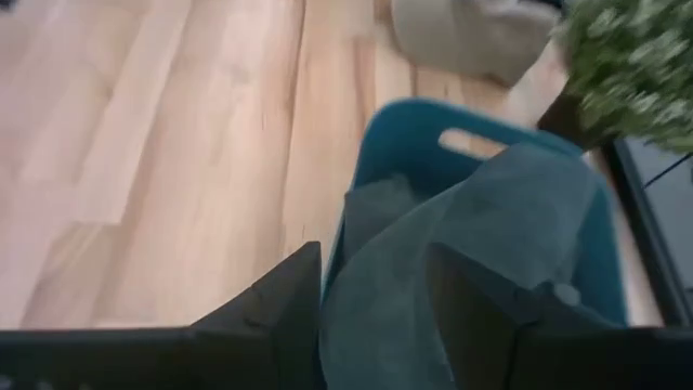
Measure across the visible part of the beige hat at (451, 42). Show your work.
Actual size ≈ 17.5 cm
Edges: (399, 42), (546, 42)
Size in pixels = 546 - 399 = 147 px
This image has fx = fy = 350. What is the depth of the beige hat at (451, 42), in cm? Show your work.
Distance = focal length · actual size / size in pixels = 350 · 17.5 / 147 = 41.7 cm
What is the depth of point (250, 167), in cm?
34.5
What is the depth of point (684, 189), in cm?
40.3
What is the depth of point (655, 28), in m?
0.260
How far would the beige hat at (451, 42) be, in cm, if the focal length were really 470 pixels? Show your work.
Distance = focal length · actual size / size in pixels = 470 · 17.5 / 147 = 56.0 cm
